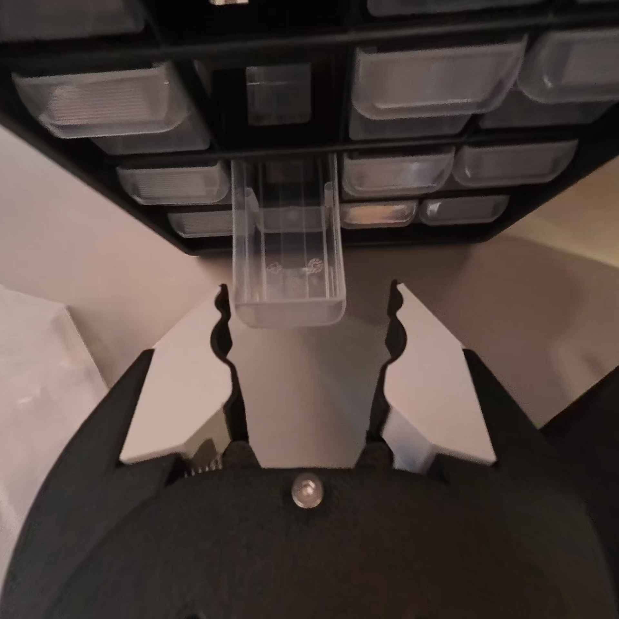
nearest to cam (the surface at <434, 346>|the surface at <270, 352>) ... the surface at <434, 346>
greater camera distance (the surface at <530, 66>, the surface at <602, 477>) ... the surface at <602, 477>
the surface at <568, 62> camera range ... 87 mm
